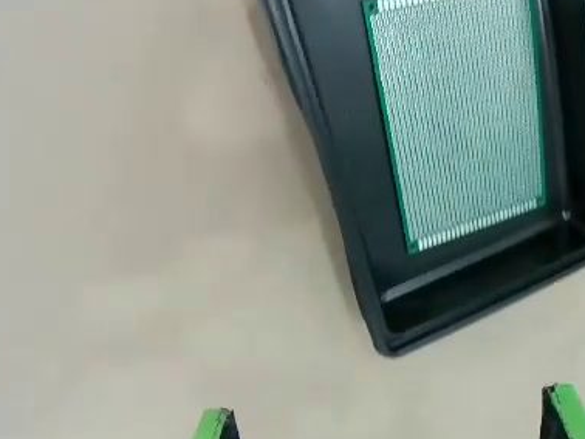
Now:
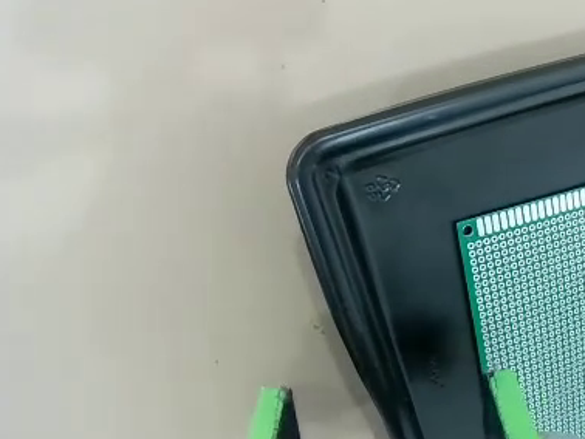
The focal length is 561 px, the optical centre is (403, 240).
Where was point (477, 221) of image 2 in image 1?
[378, 0]
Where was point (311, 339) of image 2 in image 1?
[258, 86]
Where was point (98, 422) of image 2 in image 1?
[93, 162]
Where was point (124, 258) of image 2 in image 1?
[124, 27]
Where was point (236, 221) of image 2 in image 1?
out of view
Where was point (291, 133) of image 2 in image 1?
out of view
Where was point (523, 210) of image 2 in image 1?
out of view
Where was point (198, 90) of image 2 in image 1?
out of view
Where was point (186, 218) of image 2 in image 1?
out of view
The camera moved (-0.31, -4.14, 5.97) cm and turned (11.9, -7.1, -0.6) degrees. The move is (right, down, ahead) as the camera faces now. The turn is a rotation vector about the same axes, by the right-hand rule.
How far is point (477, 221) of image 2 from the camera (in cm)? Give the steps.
Same point in image 1: (378, 0)
Lens distortion: too large to triangulate
Depth by eye: about 15.2 cm
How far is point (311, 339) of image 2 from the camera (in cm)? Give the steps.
Same point in image 1: (258, 86)
Lens distortion: too large to triangulate
Depth by eye: about 14.9 cm
